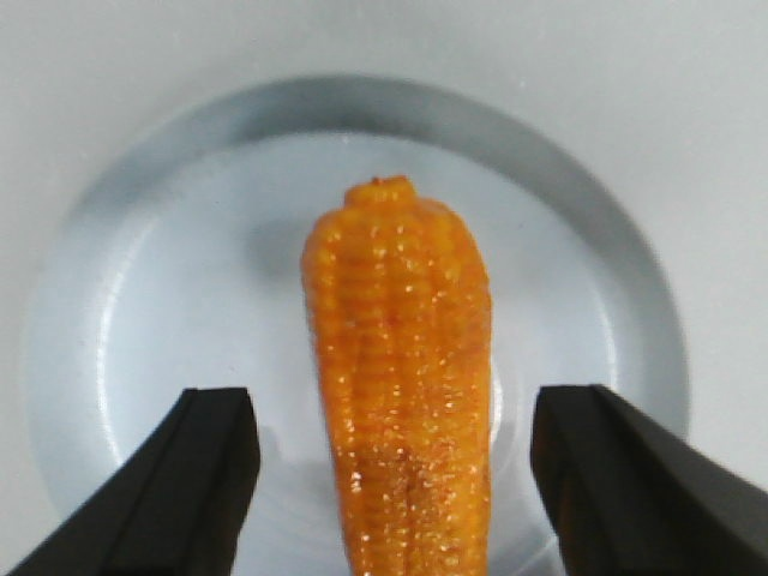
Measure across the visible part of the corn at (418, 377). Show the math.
True span ≈ 4.1 cm
Opposite edges: (322, 393), (488, 367)
Span in pixels = √((488 - 322)² + (393 - 367)²) = 168 px
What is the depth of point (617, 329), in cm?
17.4
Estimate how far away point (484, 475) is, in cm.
14.9
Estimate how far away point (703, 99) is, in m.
0.158
